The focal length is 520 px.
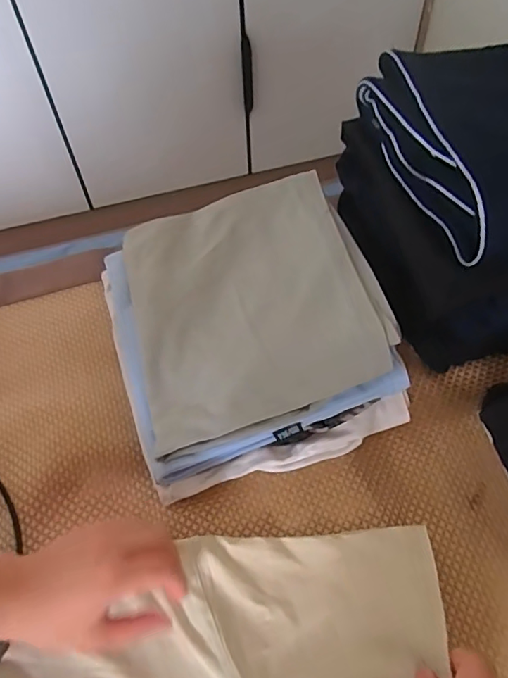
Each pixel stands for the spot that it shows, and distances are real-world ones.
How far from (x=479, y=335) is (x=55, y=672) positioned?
0.44 meters

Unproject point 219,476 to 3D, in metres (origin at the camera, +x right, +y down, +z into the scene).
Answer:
(-0.029, 0.118, 0.442)

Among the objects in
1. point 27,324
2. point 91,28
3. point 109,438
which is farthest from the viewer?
point 91,28

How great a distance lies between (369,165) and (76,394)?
36.3cm

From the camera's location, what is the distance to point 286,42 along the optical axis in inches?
42.73

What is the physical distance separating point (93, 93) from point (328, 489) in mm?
1108

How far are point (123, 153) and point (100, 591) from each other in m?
1.20

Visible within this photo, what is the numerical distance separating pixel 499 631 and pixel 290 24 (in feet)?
3.60

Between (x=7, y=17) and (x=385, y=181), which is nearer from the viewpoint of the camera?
(x=385, y=181)

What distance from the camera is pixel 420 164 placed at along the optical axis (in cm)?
44.7

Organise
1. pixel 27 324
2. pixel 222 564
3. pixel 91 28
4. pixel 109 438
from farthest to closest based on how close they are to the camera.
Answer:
1. pixel 91 28
2. pixel 27 324
3. pixel 109 438
4. pixel 222 564

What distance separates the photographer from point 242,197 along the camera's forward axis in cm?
55.4

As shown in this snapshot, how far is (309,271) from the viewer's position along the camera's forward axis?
1.528ft

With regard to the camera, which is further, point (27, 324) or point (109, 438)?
point (27, 324)

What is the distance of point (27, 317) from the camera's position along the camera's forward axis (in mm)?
564

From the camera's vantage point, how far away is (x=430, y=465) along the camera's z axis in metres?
0.45

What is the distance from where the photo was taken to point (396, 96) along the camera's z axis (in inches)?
17.94

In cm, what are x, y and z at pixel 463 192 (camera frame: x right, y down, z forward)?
(16.6, -11.6, 40.9)

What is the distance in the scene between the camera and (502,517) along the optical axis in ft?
1.39

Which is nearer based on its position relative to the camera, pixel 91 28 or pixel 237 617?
pixel 237 617

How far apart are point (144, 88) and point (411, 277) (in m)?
0.97

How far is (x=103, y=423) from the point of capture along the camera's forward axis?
476 mm

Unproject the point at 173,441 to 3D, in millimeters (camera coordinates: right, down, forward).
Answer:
(-65, 83, 415)
